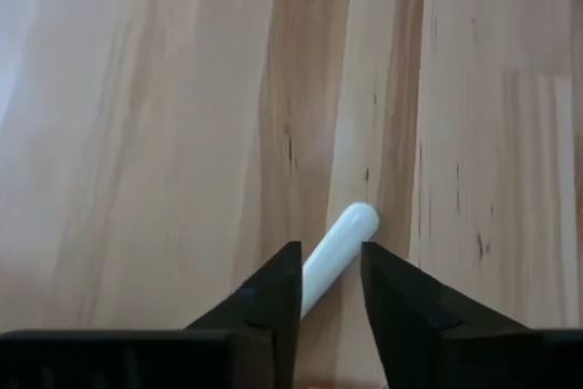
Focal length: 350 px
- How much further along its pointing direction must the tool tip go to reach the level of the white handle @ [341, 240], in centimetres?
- Approximately 5.7 centimetres.
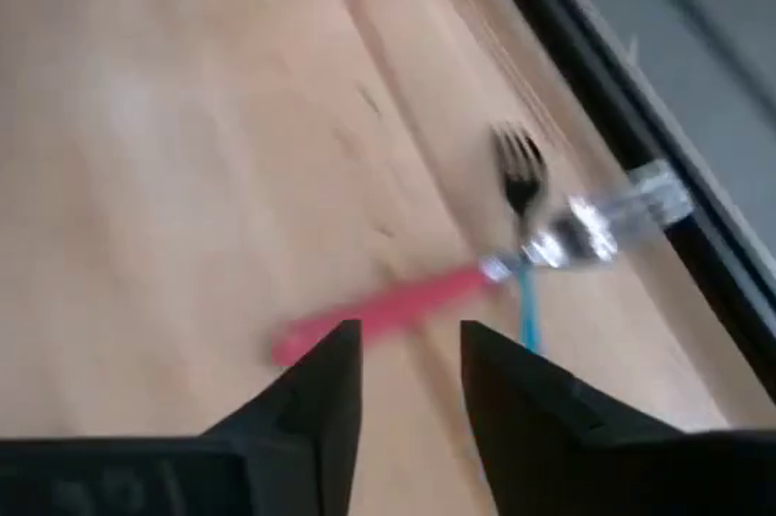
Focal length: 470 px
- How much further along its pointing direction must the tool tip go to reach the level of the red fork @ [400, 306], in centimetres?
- Approximately 8.4 centimetres.
